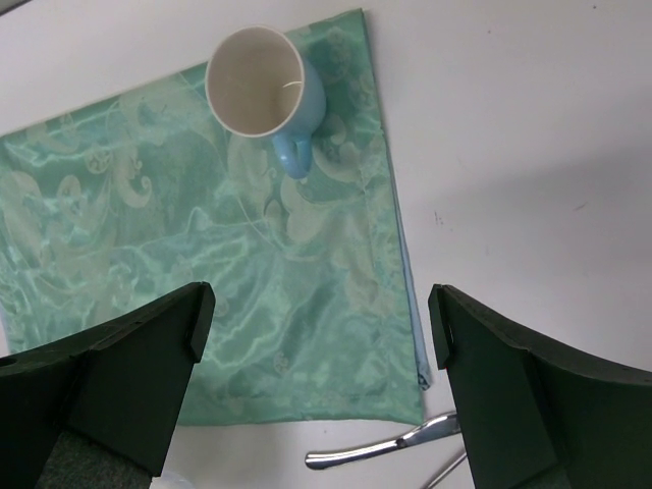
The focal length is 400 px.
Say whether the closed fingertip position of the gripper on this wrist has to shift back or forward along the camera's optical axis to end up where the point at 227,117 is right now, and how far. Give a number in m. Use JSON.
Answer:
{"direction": "forward", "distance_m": 0.169}

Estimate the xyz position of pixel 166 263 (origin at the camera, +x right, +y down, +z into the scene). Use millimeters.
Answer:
(-189, 24, 447)

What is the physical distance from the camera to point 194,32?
1.353ft

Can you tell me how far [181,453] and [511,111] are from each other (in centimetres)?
52.4

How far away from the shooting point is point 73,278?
48.9 cm

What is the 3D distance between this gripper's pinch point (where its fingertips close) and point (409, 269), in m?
0.25

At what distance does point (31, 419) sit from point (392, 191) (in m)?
0.34

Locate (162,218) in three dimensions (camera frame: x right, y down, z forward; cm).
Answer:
(-19.1, -2.6, 44.2)

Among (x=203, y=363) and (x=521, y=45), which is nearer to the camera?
(x=521, y=45)

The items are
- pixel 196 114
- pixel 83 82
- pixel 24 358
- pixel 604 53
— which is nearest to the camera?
pixel 24 358

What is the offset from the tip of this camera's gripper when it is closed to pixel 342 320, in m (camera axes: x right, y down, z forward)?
(0.014, 0.061, 0.260)

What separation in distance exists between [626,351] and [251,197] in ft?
1.24

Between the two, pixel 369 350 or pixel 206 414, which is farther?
pixel 206 414

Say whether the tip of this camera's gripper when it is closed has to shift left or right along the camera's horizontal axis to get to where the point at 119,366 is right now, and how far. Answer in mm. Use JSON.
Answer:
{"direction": "left", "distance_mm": 44}

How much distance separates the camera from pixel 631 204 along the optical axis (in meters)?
0.34

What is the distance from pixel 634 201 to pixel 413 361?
9.46 inches

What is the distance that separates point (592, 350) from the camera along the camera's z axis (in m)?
0.36

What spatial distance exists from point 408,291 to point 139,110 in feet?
1.14

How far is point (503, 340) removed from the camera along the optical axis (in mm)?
91

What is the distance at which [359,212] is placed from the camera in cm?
39.0

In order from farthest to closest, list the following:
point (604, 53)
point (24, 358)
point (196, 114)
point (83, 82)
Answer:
point (83, 82) > point (196, 114) > point (604, 53) > point (24, 358)

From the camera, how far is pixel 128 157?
1.456ft

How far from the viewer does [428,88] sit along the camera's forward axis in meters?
0.36

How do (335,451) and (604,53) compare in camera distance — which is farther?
(335,451)

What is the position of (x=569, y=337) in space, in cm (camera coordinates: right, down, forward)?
(21.3, 8.7, 36.0)

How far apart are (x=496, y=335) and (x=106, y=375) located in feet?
0.29

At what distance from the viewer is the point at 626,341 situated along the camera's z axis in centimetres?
34.9
